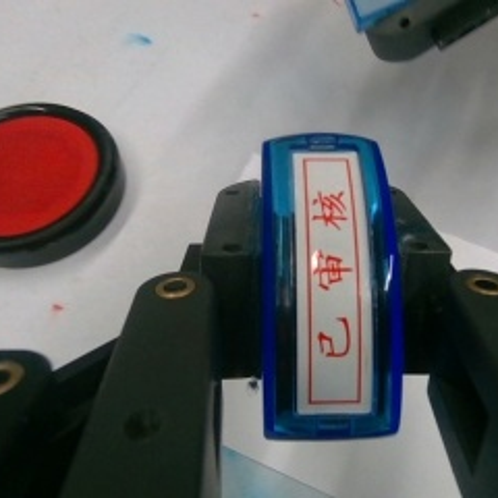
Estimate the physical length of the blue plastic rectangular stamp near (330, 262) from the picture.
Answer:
6.0 centimetres
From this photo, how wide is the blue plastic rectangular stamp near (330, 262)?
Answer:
2.4 centimetres
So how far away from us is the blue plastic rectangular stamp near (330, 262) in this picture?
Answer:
8.2 centimetres
